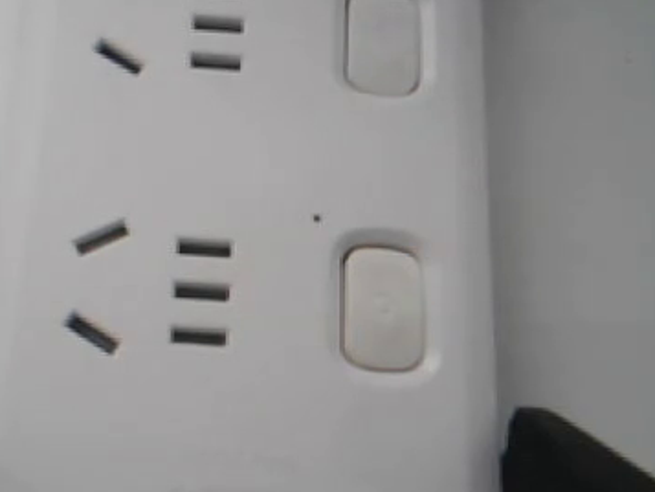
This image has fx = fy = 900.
Guess how far the point at (534, 122) is from the lens. No need to be exact.
Answer: 17 centimetres
checking depth order, the point at (353, 485) or the point at (633, 118) nearer the camera?
Answer: The point at (353, 485)
distance from camera to the point at (63, 48)? No need to be exact.
Answer: 12 centimetres
